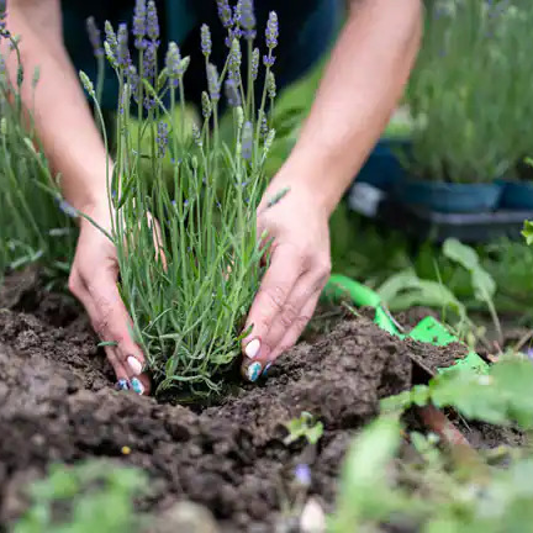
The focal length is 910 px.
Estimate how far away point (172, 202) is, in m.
0.72
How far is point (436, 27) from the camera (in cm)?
145.1
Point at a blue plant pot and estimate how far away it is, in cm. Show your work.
Location: (454, 196)
Edges: (401, 193), (500, 196)
Size in pixels = sqrt((500 - 401)**2 + (196 - 193)**2) = 99 px
Physical size ~ 13.7 cm
Distance from the camera = focal length * physical size / size in pixels = 910 * 13.7 / 99 = 125.9 cm
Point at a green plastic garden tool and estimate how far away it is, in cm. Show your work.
Location: (390, 326)
Edges: (328, 280), (487, 370)
Size in pixels = sqrt((487 - 328)**2 + (370 - 280)**2) = 183 px
Physical size ~ 17.6 cm
Distance from the camera = focal length * physical size / size in pixels = 910 * 17.6 / 183 = 87.5 cm
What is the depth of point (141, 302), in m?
0.75
